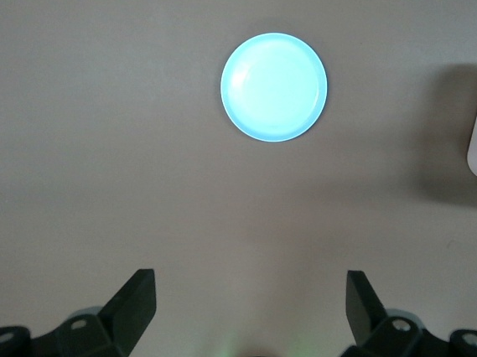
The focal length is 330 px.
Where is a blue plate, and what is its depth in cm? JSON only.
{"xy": [274, 83], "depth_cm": 57.6}
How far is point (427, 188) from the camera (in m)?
0.613
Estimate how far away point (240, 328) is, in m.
0.686
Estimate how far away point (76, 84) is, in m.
0.593
